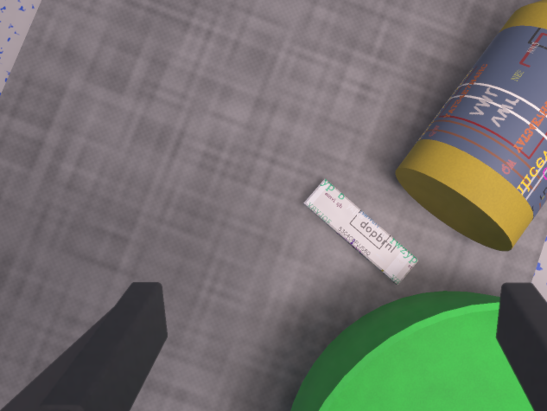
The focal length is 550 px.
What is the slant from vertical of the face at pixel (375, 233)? 90 deg
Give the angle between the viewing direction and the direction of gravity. 4 deg
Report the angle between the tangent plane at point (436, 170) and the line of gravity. 50 deg
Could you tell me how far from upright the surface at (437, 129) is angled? 23 deg
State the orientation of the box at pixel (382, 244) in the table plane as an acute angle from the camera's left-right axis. 41 deg
